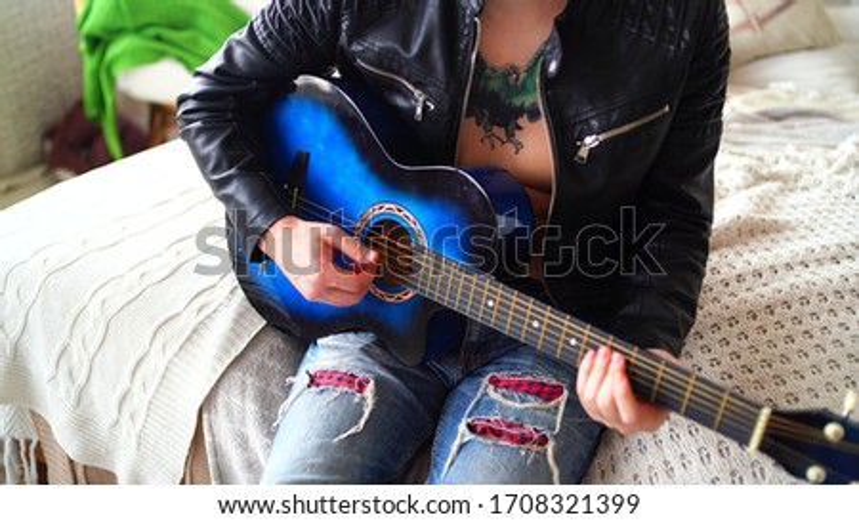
How long is the guitar fretboard near column 583, row 340 at its longest point? Roughly is fine. About 0.4 m.
Estimate the guitar body near column 377, row 201's real width, not how big it looks in the image. Roughly is fine. About 0.4 m.
Please report the distance between the lens and the guitar body near column 377, row 201. Roughly is fine. About 1.8 m.
0.1 m wide hole, the guitar fretboard near column 583, row 340 pass or not Yes.
